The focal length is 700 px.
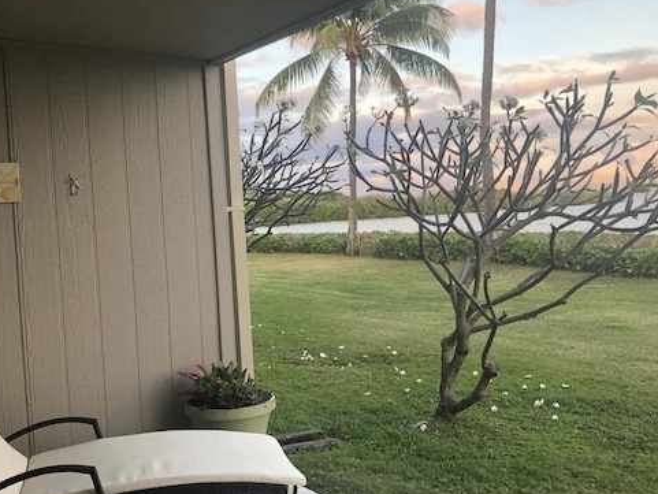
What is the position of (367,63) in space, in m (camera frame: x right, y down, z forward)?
(0.70, -3.39, 13.17)

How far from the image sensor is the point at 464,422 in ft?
17.4

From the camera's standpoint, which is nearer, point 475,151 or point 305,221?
point 475,151

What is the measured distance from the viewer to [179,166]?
446 centimetres

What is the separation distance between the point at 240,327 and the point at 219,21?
78.2 inches

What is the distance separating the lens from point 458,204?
466 cm

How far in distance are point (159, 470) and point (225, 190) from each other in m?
2.13

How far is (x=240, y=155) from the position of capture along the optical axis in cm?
472

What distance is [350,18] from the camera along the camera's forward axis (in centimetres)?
1261

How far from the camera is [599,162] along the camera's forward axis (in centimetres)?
451

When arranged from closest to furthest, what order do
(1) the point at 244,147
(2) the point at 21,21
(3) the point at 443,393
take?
(2) the point at 21,21
(3) the point at 443,393
(1) the point at 244,147

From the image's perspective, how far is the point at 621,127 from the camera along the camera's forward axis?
4.36 metres

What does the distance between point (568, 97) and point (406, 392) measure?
305 cm

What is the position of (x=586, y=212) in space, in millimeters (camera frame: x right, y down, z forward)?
(1558, -206, 4375)

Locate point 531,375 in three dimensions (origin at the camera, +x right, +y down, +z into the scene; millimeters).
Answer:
(1832, 1169, 6458)

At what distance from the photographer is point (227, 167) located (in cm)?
468

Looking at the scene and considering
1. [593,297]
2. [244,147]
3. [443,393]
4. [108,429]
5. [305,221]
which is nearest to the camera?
[108,429]

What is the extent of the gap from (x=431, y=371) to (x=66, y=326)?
399 centimetres

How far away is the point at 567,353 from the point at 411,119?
3.02m

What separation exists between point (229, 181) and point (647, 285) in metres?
5.95

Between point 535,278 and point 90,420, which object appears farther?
point 535,278

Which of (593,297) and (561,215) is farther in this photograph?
(593,297)

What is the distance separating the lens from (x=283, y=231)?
14.6m
